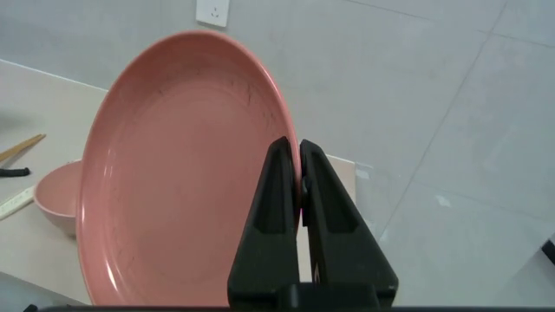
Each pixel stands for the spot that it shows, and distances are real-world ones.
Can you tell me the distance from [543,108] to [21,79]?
4.545ft

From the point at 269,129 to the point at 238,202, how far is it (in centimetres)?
4.0

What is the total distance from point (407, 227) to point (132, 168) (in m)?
0.872

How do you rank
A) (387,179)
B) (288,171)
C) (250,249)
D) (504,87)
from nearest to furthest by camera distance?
(250,249), (288,171), (504,87), (387,179)

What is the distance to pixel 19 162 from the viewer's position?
1.747ft

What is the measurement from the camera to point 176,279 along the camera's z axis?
0.511ft

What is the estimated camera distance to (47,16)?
0.838 m

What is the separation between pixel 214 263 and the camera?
145 millimetres

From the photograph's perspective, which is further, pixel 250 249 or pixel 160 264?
pixel 160 264

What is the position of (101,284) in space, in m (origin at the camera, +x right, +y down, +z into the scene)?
(-0.101, 0.075, 0.164)

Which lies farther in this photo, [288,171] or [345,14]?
[345,14]

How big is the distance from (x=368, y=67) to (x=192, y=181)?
605 mm

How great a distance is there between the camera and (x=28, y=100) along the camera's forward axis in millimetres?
762

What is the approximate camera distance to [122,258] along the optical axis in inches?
6.73

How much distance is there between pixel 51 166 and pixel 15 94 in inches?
16.14

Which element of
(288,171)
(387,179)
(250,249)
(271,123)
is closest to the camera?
(250,249)

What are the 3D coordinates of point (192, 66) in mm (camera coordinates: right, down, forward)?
(-45, -50, 156)

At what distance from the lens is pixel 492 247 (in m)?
0.818

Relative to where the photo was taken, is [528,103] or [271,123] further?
[528,103]

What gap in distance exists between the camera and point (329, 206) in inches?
3.36

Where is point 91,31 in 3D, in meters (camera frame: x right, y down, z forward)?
(-0.535, -0.365, 0.823)

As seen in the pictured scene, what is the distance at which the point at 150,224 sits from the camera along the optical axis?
17.0cm

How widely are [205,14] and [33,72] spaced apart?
26.09 inches
